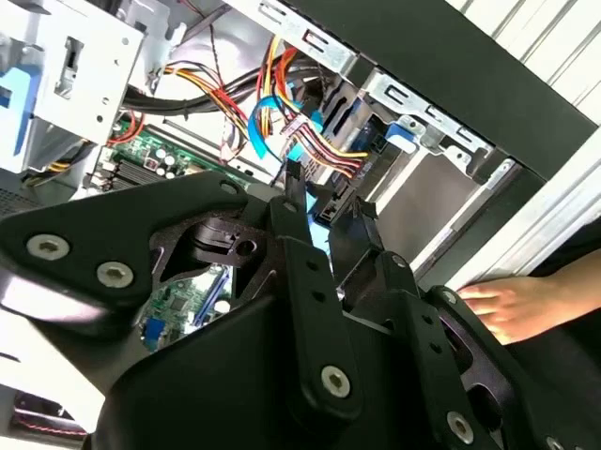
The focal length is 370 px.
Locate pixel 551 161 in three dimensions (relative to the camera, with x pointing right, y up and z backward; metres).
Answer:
(0.138, 0.034, -0.201)

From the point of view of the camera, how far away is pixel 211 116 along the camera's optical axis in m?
0.339

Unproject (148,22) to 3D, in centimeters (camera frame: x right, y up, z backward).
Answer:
(-10.2, 13.7, -25.1)

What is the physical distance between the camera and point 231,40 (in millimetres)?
309

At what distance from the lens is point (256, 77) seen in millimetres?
269

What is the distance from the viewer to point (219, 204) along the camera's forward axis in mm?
99

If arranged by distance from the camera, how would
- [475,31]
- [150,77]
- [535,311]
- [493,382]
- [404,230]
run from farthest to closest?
[535,311]
[404,230]
[150,77]
[475,31]
[493,382]

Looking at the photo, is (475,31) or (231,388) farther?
(475,31)

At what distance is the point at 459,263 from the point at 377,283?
0.139 meters

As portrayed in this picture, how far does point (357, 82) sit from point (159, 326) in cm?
39.5

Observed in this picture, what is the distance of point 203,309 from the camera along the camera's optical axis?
0.450 metres

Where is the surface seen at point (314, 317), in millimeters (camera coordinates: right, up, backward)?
(3, -19, -76)

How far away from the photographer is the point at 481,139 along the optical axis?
0.196m

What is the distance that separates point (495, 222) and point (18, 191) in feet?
1.262

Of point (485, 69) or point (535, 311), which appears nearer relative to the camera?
point (485, 69)

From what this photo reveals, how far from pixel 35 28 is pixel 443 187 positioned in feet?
0.835

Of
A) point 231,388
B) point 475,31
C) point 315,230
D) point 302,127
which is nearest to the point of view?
point 231,388

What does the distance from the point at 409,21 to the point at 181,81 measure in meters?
0.224

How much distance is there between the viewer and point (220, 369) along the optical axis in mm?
64

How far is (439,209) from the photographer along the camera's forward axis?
0.867ft

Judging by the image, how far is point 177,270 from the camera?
10.0 cm

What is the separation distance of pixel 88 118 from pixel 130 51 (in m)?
0.040

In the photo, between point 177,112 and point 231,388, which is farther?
point 177,112
